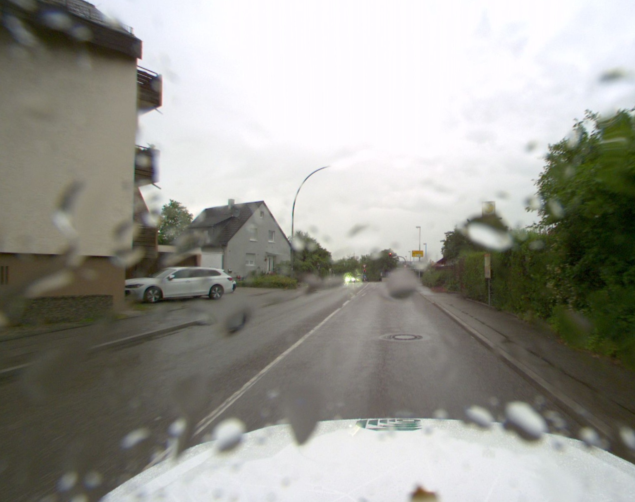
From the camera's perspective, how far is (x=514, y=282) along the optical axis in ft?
33.5

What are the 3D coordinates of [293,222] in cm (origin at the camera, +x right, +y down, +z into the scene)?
(-168, -222, 3308)

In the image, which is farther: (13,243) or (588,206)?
(13,243)

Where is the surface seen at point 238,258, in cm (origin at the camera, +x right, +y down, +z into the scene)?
(-752, 85, 4224)

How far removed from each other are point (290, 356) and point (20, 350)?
4.97 meters

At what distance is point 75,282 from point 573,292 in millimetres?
13645

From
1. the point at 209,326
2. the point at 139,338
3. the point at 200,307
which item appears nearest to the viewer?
the point at 139,338

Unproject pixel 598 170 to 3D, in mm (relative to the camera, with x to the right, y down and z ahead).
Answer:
(3754, -1057, 4845)

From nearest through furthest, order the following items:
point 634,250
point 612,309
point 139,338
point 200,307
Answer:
point 634,250
point 612,309
point 139,338
point 200,307

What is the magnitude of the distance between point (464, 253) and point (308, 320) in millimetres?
10156

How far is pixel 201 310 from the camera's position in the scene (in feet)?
50.4

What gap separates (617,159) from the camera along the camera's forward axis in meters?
4.80

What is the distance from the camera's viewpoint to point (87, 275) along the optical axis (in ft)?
44.7

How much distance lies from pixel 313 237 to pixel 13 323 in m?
70.8

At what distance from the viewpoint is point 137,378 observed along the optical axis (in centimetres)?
623

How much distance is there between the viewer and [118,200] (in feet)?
46.5

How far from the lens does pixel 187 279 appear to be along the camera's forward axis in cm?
1839

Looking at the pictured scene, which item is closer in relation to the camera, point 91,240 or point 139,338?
point 139,338

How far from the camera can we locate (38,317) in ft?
36.4

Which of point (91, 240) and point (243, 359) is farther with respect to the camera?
point (91, 240)

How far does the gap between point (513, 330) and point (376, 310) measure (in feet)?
22.4

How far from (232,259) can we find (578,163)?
37796 millimetres

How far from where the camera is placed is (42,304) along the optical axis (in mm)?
11206
